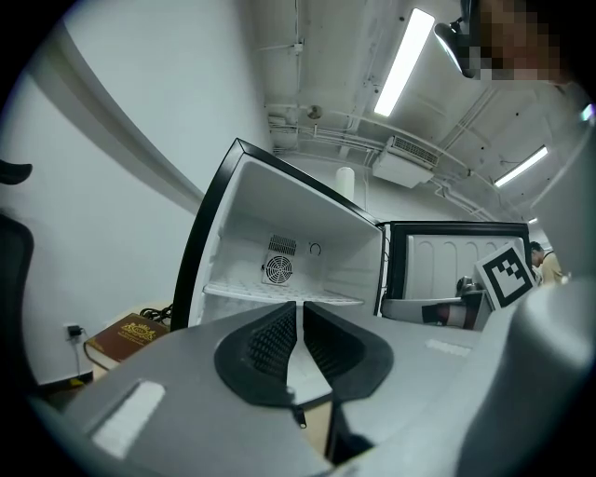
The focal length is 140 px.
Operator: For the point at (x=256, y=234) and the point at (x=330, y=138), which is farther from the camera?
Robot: point at (x=330, y=138)
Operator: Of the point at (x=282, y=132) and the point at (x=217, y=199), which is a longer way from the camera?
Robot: point at (x=282, y=132)
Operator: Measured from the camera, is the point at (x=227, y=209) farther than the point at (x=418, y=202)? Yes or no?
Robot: No.
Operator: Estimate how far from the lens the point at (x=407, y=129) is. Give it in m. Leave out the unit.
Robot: 1.38
